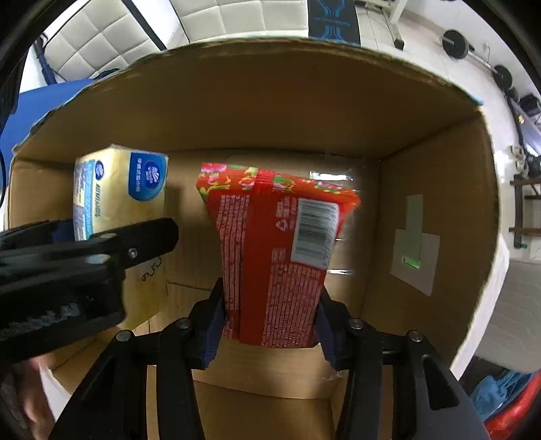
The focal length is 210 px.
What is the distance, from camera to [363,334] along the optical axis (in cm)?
6.3

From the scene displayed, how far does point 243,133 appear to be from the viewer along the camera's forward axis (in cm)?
12.8

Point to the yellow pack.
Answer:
[118, 189]

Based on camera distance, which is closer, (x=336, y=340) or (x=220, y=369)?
(x=336, y=340)

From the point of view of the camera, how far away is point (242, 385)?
181 millimetres

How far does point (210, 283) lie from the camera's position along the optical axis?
0.558ft

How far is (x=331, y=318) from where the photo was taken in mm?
77

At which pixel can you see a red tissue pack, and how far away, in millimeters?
(273, 257), 83 millimeters

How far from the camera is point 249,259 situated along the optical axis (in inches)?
3.29

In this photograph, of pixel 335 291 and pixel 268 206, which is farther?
pixel 335 291

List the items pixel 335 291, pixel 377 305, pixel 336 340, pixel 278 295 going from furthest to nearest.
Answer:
pixel 335 291 > pixel 377 305 > pixel 278 295 > pixel 336 340

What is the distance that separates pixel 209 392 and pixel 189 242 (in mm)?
176

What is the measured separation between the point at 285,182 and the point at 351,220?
9.7 cm

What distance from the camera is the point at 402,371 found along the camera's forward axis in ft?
0.163

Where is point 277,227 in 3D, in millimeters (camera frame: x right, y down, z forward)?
(2, -1, 80)

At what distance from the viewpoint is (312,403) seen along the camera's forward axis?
0.563 ft

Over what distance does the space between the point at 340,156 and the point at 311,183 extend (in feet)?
0.300

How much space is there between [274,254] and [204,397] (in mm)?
216

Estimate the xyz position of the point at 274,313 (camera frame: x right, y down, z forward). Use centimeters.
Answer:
(0.2, 3.8, 9.1)
